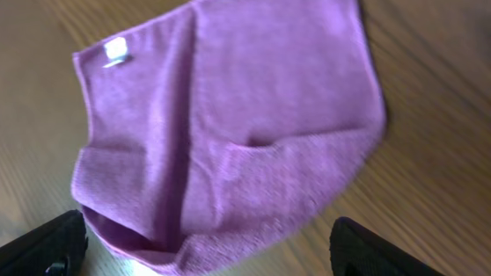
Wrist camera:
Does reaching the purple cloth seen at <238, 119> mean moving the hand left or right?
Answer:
Right
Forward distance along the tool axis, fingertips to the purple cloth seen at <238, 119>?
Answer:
~17.8 centimeters
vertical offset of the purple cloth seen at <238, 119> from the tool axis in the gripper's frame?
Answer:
Down 2.9 centimeters
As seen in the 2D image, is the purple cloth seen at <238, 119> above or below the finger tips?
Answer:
Above
